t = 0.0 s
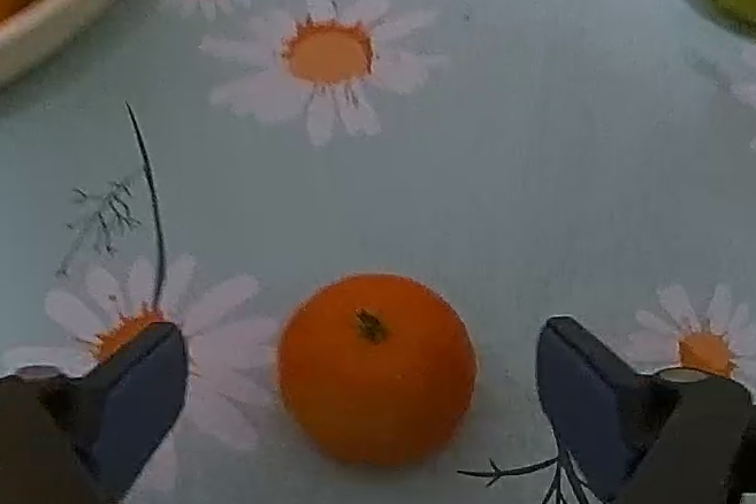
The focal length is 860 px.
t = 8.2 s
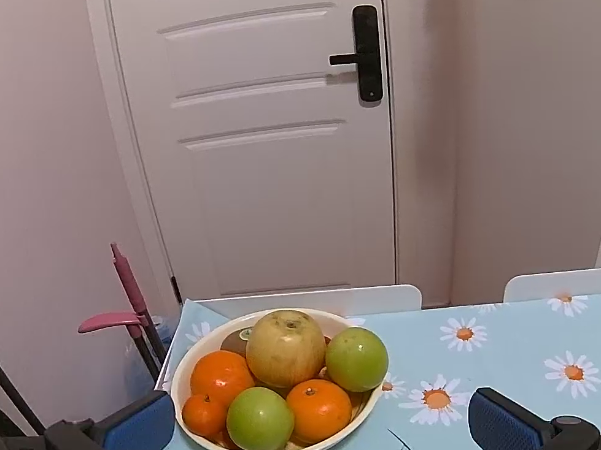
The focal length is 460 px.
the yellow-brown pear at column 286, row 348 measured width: 71 mm
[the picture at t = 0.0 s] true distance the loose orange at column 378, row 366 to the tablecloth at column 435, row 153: 80 mm
